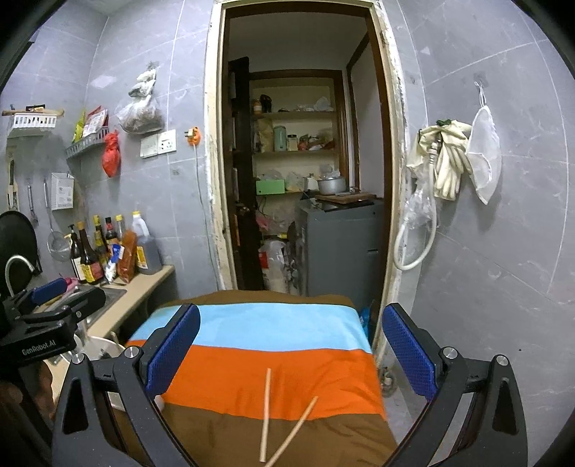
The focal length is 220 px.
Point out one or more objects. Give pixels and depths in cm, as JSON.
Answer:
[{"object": "hose", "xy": [433, 221], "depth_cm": 64.8}]

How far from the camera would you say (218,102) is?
0.68 meters

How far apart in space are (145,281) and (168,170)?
43.3 cm

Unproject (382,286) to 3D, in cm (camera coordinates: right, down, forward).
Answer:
(45.0, 21.1, 99.2)

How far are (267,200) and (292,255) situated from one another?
0.60 m

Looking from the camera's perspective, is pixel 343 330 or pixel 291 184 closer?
pixel 343 330

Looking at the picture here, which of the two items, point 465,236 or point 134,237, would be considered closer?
point 465,236

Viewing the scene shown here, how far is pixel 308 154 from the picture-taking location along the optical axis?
6.557 feet

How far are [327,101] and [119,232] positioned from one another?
76.74 inches

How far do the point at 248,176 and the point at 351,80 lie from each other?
126.1 centimetres

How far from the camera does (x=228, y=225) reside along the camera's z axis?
2.788 feet

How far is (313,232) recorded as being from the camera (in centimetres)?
117.4

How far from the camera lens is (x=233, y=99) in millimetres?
1366

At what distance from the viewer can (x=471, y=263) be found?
512mm

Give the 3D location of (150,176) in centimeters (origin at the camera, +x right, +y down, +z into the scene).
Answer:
(-55.4, -26.4, 72.9)

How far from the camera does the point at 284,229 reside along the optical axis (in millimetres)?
1998

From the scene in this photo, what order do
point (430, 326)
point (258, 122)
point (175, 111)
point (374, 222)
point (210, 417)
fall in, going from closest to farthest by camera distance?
point (210, 417) < point (175, 111) < point (430, 326) < point (374, 222) < point (258, 122)

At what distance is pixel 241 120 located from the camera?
1433mm
